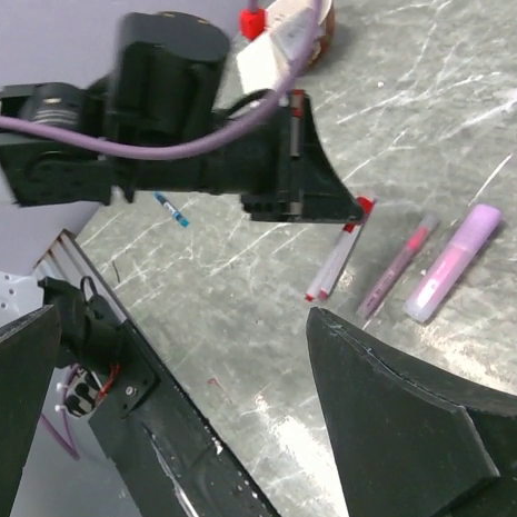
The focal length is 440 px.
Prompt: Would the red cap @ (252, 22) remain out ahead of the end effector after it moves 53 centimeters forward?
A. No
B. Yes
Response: A

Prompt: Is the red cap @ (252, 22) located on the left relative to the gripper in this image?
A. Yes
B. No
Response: B

